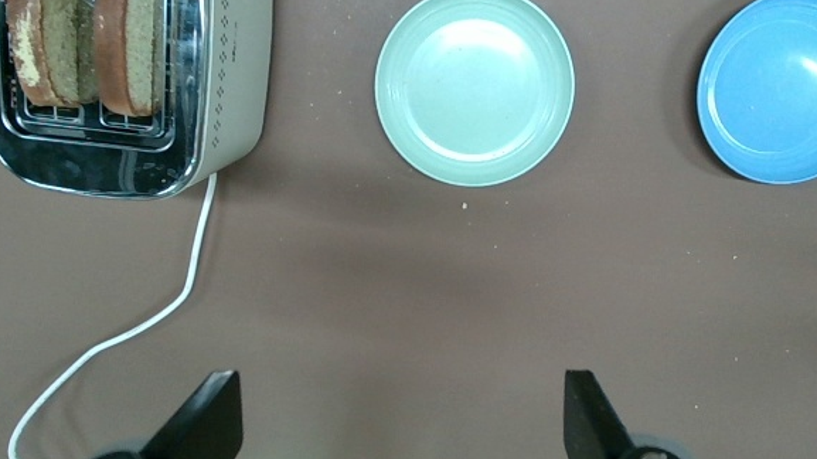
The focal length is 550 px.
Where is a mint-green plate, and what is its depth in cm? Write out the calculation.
Location: (473, 77)
Opposite edges: (375, 86), (574, 86)
Apparent size = 574 - 375 = 199 px
True size ≈ 19.8 cm
Distance from the camera = focal length * true size / apparent size = 550 * 19.8 / 199 = 54.7 cm
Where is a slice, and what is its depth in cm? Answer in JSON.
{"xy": [125, 4], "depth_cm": 33.2}
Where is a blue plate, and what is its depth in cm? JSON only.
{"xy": [792, 80], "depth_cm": 56.7}
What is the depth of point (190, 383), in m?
0.633
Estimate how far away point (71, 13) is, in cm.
36.3
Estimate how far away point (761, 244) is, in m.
0.615
